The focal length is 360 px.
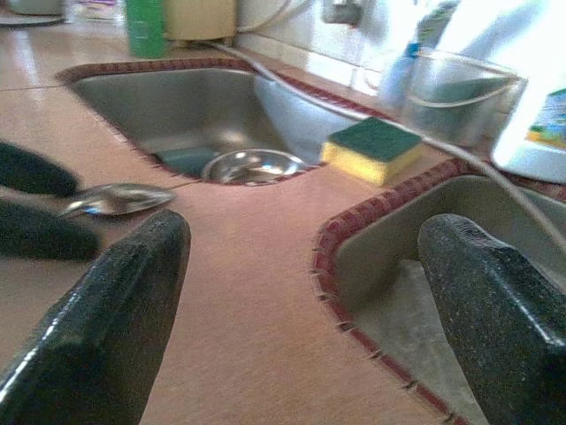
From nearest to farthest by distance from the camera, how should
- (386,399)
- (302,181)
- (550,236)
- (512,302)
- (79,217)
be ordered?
(512,302)
(386,399)
(79,217)
(302,181)
(550,236)

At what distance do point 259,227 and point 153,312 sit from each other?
178 millimetres

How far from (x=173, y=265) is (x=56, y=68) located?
0.549m

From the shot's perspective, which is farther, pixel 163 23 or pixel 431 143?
pixel 163 23

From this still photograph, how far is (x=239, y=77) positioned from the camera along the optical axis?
661mm

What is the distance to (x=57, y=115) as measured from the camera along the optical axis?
367mm

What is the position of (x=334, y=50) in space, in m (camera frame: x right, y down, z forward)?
(0.088, -0.275, 0.611)

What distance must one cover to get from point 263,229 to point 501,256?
18.6 centimetres

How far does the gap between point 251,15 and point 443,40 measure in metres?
0.423

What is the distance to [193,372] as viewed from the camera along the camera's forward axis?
6.13 inches

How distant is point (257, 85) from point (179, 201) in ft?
1.452

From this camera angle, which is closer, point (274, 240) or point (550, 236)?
point (274, 240)

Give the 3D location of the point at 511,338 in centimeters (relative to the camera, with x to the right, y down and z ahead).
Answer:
(4.0, 2.3, 6.3)

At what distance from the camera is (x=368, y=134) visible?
357 millimetres

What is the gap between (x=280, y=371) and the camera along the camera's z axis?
161 mm

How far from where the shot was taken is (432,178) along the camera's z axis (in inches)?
14.20

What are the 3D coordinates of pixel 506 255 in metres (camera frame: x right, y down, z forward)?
(0.045, 0.009, 0.072)

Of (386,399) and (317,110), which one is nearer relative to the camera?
(386,399)

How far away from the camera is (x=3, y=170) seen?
222 millimetres

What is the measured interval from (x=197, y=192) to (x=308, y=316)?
5.47 inches

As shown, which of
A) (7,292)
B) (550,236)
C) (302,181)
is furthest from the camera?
(550,236)

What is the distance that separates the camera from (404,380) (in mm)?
164

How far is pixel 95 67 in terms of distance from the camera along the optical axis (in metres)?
0.535
